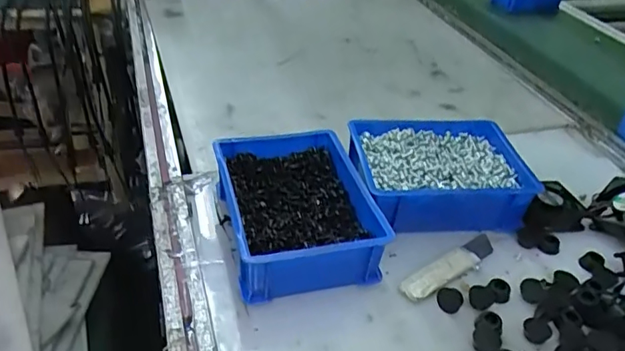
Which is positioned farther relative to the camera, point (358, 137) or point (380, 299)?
point (358, 137)

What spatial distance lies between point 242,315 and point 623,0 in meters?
1.581

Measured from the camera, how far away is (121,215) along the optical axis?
1.323 metres

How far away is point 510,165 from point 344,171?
200 millimetres

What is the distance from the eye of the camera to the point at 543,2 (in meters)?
1.189

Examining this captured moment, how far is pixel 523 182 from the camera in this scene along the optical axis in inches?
23.85

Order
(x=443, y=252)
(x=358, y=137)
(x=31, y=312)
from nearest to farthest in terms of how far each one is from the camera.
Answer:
(x=443, y=252) → (x=358, y=137) → (x=31, y=312)

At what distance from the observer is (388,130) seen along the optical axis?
66.6 cm

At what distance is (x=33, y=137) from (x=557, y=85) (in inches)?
42.44

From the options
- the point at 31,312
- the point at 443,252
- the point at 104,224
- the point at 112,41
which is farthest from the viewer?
the point at 104,224

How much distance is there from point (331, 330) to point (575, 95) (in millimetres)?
646

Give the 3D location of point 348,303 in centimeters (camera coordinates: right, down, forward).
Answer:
(3.5, 12.4, 50.8)

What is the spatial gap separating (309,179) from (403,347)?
216 millimetres

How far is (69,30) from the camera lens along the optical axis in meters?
0.937

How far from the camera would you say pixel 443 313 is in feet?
1.661

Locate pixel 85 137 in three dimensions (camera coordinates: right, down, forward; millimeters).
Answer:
(-531, -90, 1215)

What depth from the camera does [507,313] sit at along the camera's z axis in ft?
1.663

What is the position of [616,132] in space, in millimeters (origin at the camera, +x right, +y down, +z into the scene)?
(451, -64, 789)

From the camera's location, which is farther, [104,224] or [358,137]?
[104,224]

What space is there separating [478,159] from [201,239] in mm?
339

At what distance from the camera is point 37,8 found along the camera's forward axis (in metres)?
0.916

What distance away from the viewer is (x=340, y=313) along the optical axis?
0.498 m

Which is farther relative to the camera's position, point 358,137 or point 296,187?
point 358,137
